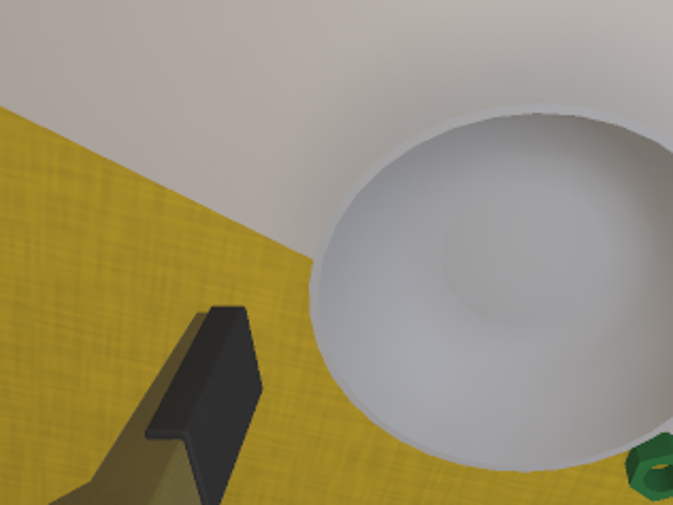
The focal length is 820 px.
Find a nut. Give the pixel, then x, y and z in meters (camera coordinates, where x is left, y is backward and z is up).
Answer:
(663,476), at (-0.144, -0.343, -0.099)

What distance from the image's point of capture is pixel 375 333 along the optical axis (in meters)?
0.303

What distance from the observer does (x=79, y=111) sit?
29.6 cm

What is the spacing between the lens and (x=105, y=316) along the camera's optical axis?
13.52 inches

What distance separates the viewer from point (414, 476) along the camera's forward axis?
0.370m

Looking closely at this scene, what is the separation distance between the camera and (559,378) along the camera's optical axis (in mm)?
312

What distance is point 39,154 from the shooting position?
0.309m

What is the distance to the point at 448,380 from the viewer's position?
316 millimetres

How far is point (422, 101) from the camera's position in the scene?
27.6 centimetres
